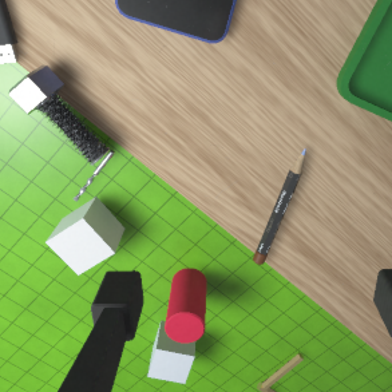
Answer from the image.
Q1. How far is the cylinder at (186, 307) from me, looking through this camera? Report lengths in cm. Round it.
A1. 32 centimeters from the camera.

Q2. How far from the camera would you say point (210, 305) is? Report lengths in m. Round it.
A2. Estimated at 0.38 meters.

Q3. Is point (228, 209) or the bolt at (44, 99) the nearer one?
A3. The bolt at (44, 99) is in front.

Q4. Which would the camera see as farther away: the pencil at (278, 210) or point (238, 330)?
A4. I'd go with point (238, 330).

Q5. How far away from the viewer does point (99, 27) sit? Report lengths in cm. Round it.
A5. Close to 28 centimeters.

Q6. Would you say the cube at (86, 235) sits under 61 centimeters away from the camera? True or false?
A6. True

